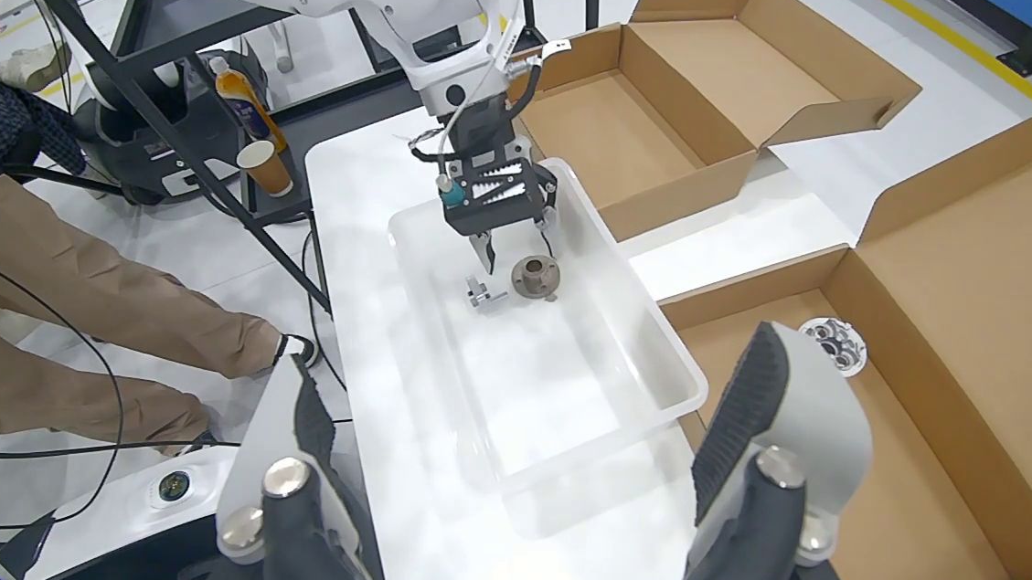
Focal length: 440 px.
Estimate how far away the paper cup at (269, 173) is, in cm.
80.8
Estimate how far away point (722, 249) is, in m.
0.50
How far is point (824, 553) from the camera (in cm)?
7.5
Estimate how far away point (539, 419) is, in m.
0.42
